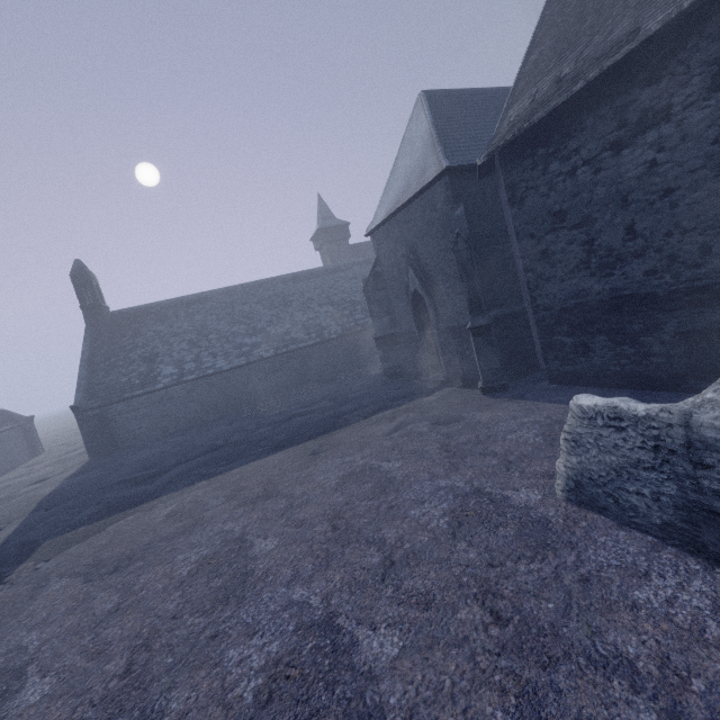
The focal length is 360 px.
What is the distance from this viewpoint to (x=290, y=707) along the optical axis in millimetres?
3604

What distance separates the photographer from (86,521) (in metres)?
10.7

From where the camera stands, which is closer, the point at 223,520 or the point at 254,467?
the point at 223,520

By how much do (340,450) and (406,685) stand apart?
725 cm

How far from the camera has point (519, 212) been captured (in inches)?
415

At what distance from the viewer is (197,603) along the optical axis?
18.3 feet

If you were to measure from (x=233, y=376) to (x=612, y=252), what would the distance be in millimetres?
21146

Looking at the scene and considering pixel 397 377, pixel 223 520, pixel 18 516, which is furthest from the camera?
pixel 397 377

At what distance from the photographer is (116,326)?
84.1 ft

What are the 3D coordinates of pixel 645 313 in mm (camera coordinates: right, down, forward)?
(6579, -1077, 8305)

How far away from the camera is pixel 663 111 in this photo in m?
6.94

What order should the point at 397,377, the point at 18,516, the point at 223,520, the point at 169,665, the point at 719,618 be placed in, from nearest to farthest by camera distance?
the point at 719,618, the point at 169,665, the point at 223,520, the point at 18,516, the point at 397,377

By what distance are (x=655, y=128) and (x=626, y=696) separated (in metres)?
9.20

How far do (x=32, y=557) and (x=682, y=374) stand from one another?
1630cm

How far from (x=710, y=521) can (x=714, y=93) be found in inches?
284

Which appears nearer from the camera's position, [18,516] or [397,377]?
[18,516]

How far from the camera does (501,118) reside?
10.6m

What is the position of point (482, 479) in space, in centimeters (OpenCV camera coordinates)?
(232, 228, 685)

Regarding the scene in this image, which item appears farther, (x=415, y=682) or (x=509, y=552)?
(x=509, y=552)

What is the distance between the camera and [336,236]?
4403 centimetres

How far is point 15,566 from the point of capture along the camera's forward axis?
8.88 m

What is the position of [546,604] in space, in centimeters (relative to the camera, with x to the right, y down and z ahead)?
(204, 267, 394)

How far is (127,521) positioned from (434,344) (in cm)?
1281
